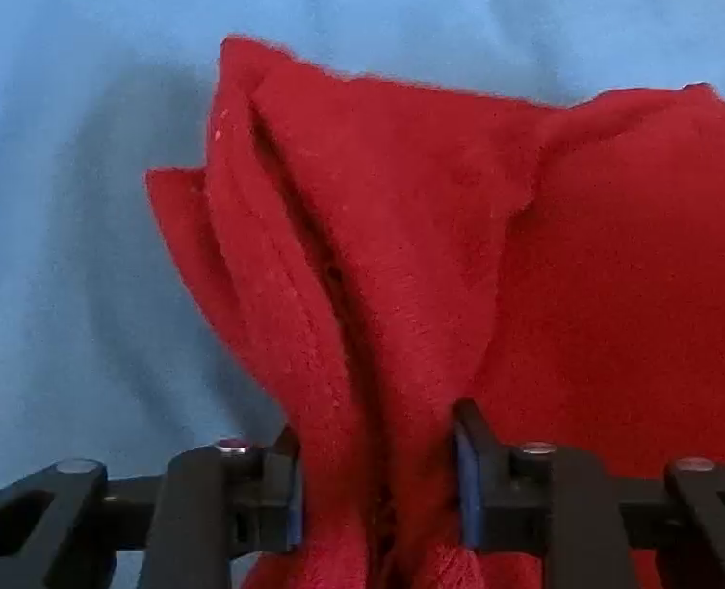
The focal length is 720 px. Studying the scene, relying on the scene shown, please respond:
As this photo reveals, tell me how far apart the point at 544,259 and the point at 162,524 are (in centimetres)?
16.5

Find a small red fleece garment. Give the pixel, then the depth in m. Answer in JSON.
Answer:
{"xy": [475, 243], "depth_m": 0.211}

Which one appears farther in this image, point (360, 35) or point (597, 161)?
point (360, 35)

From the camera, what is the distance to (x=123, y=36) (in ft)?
0.870

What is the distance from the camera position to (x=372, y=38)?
303mm

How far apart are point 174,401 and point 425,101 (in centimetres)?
13.8

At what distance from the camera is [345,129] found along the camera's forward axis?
19.5cm

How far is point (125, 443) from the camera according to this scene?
0.602 ft

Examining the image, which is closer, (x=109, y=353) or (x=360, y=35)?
(x=109, y=353)

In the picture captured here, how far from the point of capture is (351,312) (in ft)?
0.542

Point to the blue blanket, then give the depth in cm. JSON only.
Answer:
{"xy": [11, 21], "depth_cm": 25.4}

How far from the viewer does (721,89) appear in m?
0.366

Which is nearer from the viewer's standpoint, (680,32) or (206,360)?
(206,360)

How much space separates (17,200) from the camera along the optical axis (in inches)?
8.39

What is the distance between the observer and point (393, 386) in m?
0.155

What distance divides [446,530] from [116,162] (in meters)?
0.163

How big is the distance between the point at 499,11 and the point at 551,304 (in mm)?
199

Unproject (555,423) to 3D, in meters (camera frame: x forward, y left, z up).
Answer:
(0.193, -0.053, -0.036)

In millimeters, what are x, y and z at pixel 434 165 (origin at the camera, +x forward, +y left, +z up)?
(226, -23, 41)
